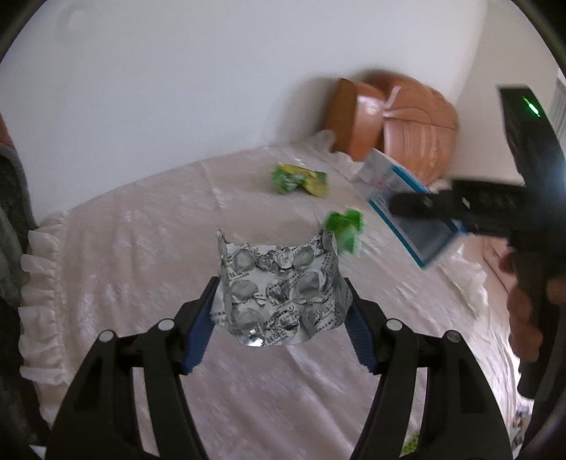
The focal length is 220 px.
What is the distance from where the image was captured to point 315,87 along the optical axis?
1.420ft

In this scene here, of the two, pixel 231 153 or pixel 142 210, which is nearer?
pixel 142 210

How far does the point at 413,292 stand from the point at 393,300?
0.138 ft

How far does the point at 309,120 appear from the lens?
500mm

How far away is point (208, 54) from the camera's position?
10.70 inches

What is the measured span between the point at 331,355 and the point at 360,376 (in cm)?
4.5

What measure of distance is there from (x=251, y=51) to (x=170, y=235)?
35.8cm

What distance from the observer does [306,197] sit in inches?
14.79

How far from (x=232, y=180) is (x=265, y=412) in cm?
35.9

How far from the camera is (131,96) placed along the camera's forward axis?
0.247 m

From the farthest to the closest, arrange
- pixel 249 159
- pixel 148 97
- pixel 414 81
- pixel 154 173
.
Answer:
pixel 414 81 → pixel 249 159 → pixel 154 173 → pixel 148 97

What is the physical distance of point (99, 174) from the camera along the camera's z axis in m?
0.292

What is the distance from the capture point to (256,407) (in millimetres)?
161

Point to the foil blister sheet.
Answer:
[279, 294]

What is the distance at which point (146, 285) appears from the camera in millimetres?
223

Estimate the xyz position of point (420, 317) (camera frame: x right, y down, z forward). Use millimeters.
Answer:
(203, 124, 245)

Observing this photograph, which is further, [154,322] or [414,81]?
[414,81]

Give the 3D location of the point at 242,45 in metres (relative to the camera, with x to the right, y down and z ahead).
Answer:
(-0.066, -0.339, 0.288)
